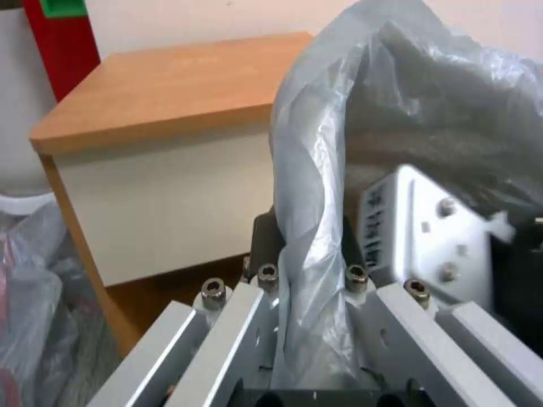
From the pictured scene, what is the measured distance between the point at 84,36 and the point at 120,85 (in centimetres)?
42.2

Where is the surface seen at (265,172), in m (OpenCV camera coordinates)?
(-0.008, -0.030, 0.335)

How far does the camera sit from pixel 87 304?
0.69 metres

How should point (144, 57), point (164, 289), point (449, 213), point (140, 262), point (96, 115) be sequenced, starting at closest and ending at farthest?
point (449, 213)
point (96, 115)
point (140, 262)
point (144, 57)
point (164, 289)

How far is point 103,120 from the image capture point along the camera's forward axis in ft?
0.92

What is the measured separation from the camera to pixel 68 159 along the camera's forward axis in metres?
0.28

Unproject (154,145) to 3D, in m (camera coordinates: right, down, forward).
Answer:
(-0.123, -0.047, 0.288)

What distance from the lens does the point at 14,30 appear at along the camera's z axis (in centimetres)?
69.9

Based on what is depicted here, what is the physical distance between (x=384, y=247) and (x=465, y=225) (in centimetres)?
3.6

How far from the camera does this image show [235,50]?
48.3cm

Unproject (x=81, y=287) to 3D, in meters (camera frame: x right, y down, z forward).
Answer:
(-0.468, 0.150, 0.672)

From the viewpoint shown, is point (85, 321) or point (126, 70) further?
point (85, 321)

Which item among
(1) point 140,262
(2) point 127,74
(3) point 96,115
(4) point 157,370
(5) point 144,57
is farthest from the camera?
(5) point 144,57

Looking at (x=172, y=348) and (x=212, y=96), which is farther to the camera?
(x=212, y=96)

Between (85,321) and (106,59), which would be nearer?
(106,59)

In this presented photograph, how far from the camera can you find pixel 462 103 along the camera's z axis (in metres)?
0.12

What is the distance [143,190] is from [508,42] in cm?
96.2

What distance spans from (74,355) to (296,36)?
711 mm

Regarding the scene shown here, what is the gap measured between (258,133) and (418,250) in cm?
23.0

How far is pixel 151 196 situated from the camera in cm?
31.4

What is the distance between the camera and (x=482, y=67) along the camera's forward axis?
0.376 feet

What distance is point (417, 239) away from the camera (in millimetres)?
105

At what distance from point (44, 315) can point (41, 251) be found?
0.528ft
